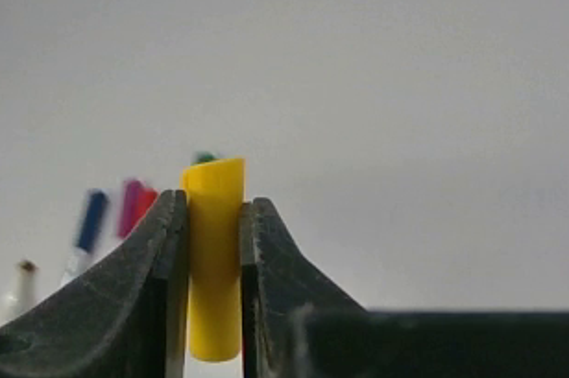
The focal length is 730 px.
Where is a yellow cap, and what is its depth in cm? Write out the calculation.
Position in the image: (213, 284)
Edge pixels: (213, 161), (213, 360)
Span in pixels = 360 - 161 = 199 px
Real span ≈ 4.1 cm
Distance from the camera = focal length · real span / span in pixels = 730 · 4.1 / 199 = 15.0 cm
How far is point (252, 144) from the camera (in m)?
0.438
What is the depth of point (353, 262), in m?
0.357
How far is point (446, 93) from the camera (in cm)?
38.8
